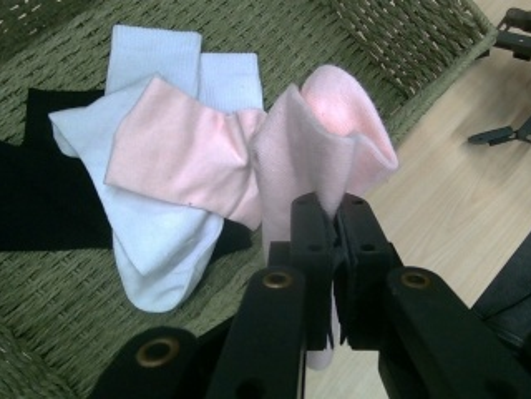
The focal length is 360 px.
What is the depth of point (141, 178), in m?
0.248
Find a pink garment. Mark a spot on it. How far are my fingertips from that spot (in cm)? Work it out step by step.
Where the fingertips would meet: at (323, 223), depth ~ 11.4 cm
Pink garment: at (181, 160), depth ~ 25.8 cm
Forward = object depth - fingertip depth = 25.8 - 11.4 = 14.4 cm
Right of the fingertips ~ -8.9 cm
Down from the fingertips ~ -3.6 cm
Total distance = sqrt(forward**2 + right**2 + down**2) = sqrt(14.4**2 + (-8.9)**2 + (-3.6)**2) = 17.3 cm
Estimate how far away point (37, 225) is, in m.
0.254
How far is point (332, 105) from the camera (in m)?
0.117
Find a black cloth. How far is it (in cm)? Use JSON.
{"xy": [19, 198], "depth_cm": 24.9}
